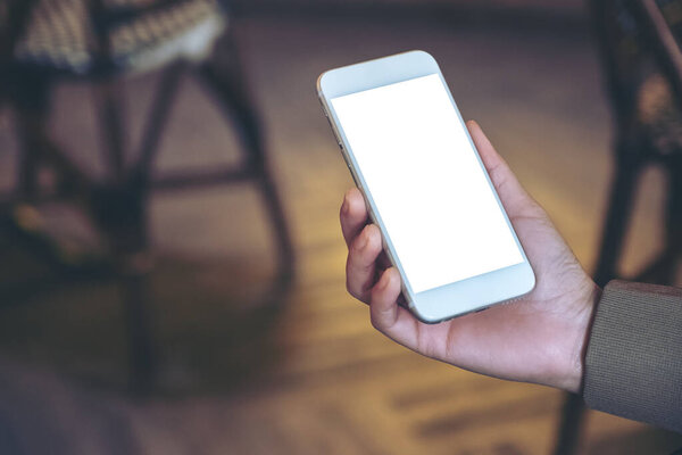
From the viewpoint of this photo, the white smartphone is 51.5 centimetres away.
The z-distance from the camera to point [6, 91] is 74.4 centimetres.
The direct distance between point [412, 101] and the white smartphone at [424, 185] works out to 4.3 centimetres.
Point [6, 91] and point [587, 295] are 43.6 centimetres apart.
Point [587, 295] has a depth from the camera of 53.1 centimetres.
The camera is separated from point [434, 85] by 52.7 centimetres.
